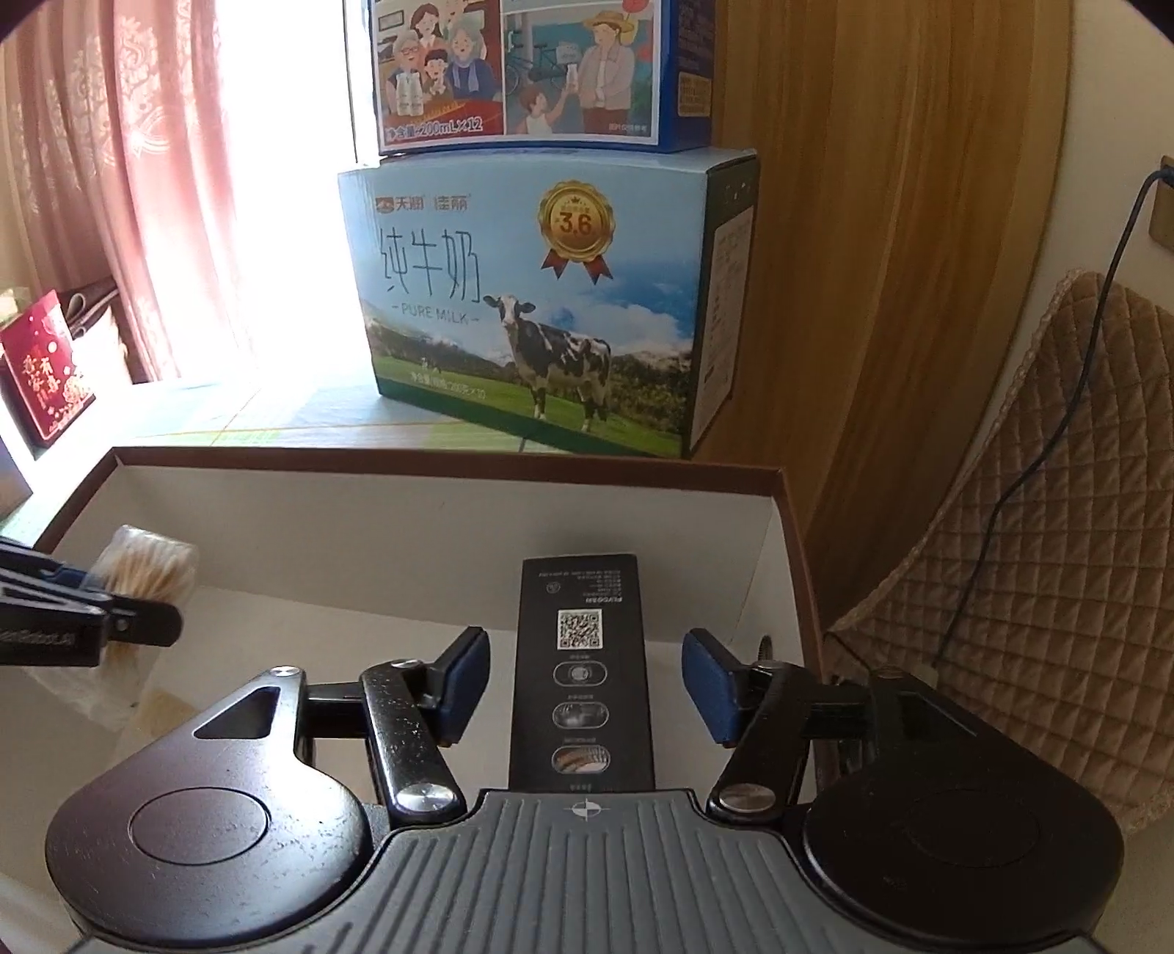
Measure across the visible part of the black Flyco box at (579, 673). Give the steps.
Physical size ≈ 4.4 cm
Edge pixels: (515, 673), (646, 673)
Size in the image = 646 − 515 = 131 px
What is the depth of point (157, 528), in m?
0.261
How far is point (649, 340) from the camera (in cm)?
30.4
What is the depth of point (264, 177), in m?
1.056
